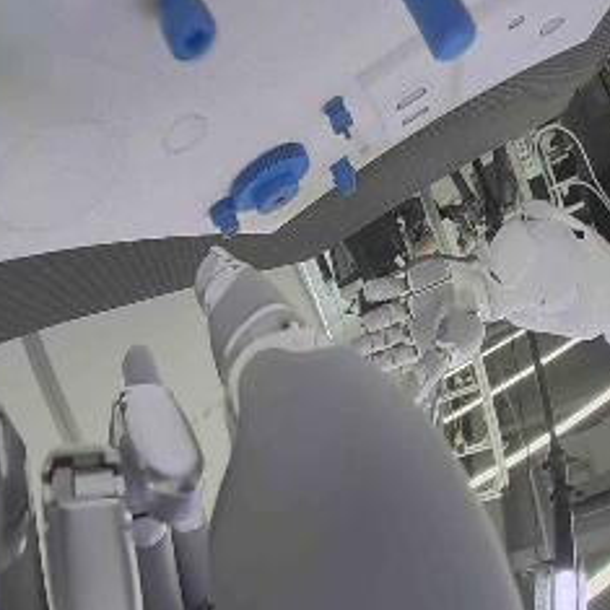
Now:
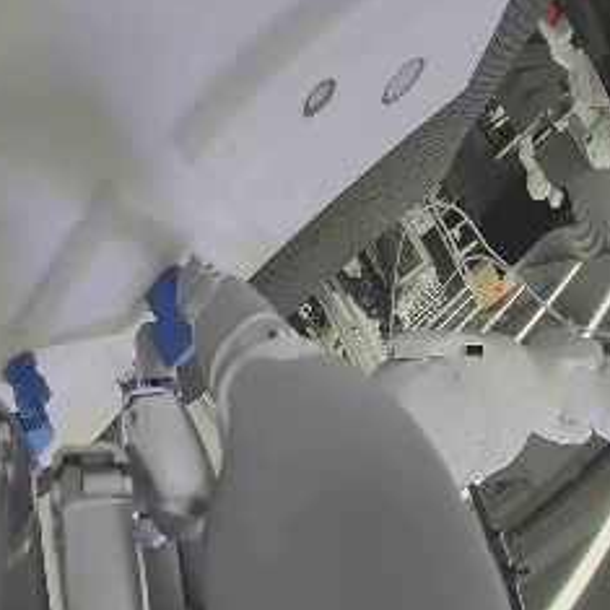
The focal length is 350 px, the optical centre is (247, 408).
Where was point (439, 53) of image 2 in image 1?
[571, 18]
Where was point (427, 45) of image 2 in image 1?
[565, 13]
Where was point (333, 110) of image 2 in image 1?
[515, 33]
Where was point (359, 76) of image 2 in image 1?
[531, 20]
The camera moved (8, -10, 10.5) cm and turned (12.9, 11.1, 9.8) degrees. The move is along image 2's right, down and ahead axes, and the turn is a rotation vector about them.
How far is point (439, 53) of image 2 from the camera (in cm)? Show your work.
Same point in image 1: (571, 18)
Lens distortion: too large to triangulate
Estimated depth: about 10.7 cm
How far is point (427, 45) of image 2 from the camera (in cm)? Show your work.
Same point in image 1: (565, 13)
Lens distortion: too large to triangulate
Estimated depth: about 9.5 cm
